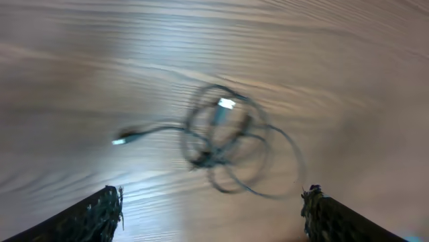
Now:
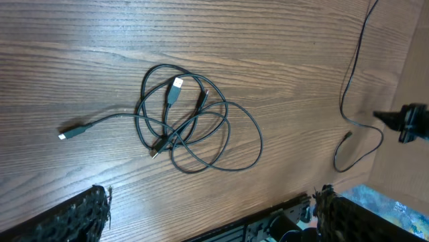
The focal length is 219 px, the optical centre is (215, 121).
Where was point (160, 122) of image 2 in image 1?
[205, 138]
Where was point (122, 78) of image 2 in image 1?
[177, 95]
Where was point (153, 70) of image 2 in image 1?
[205, 90]
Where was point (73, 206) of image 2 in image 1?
on the gripper
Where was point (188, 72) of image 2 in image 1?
[237, 95]
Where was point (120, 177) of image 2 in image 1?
[160, 187]
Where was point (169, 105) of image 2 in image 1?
[215, 123]
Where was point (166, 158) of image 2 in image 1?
[205, 174]
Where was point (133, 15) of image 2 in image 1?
[196, 39]
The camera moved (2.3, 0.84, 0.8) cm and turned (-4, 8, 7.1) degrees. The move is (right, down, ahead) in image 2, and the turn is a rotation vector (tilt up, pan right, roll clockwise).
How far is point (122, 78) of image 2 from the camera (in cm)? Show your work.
In image 1: (177, 95)
Lens distortion: small
With the camera's turn undone = (177, 95) rotated by (4, -8, -7.1) degrees = (140, 85)
Disparity in x = 140 - 122 = 18 px
Pixels from centre = 140 - 215 = -75 px
Depth = (focal length · move right - pixels from centre · move ahead) / disparity = (219 · 2.3 - (-75) · 0.8) / 18 = (503.7 - (-60)) / 18 = 563.7 / 18 = 31.3 cm
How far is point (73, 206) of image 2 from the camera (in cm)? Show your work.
In image 1: it moves with the camera, so can't triangulate
Depth by eye ≈ 7.4 cm
